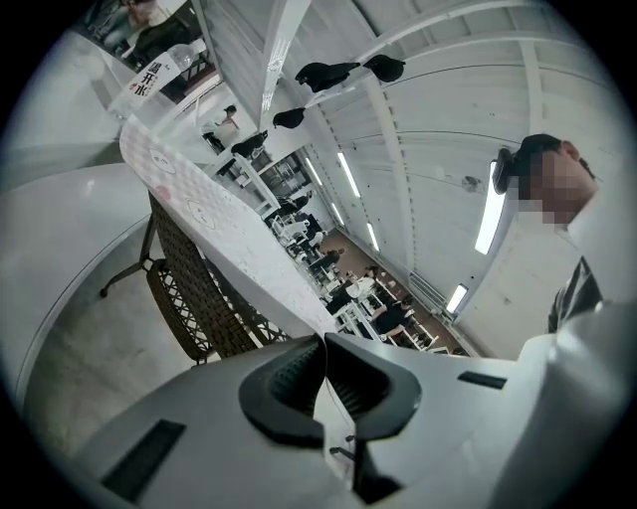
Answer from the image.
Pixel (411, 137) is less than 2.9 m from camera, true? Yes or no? Yes.
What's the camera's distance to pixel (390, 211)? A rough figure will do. 257 cm.
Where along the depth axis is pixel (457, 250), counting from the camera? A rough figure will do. 202 cm.
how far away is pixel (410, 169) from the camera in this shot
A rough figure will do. 174 cm.
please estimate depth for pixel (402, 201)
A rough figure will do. 224 cm.
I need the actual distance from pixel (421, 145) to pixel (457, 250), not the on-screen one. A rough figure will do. 178 cm.
